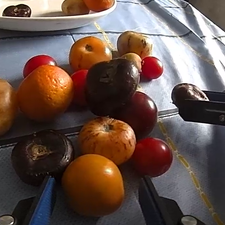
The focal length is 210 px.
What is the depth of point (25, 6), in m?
0.247
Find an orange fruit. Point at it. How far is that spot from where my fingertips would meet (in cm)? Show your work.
Where the fingertips would meet: pixel (96, 184), depth ≈ 13.1 cm
Orange fruit: pixel (92, 185), depth ≈ 11.1 cm
Forward = object depth - fingertip depth = 11.1 - 13.1 = -2.0 cm
Right of the fingertips ≈ -0.2 cm
Down from the fingertips ≈ -0.5 cm
Total distance = sqrt(forward^2 + right^2 + down^2) = sqrt((-2.0)^2 + (-0.2)^2 + (-0.5)^2) = 2.1 cm
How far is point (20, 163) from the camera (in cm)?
12.7
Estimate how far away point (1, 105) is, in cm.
13.8
